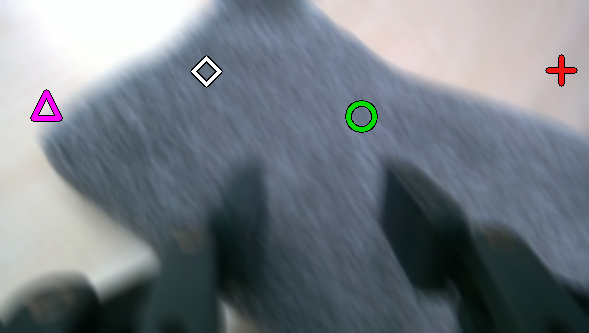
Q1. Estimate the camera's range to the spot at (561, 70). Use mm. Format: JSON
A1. {"estimate_mm": 193}

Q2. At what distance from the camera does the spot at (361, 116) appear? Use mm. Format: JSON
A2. {"estimate_mm": 149}

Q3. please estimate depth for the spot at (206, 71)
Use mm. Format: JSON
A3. {"estimate_mm": 147}

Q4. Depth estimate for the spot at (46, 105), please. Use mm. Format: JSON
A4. {"estimate_mm": 144}

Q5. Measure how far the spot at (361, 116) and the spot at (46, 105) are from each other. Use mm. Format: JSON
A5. {"estimate_mm": 153}

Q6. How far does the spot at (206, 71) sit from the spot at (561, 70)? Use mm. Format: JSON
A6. {"estimate_mm": 221}

